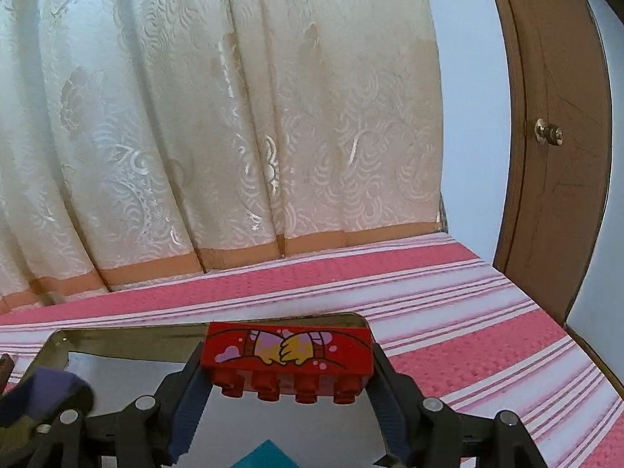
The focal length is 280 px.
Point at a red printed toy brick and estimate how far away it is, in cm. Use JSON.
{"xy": [270, 360], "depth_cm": 9.5}
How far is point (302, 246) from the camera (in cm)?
37.3
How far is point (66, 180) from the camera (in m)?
0.27
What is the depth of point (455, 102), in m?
0.35
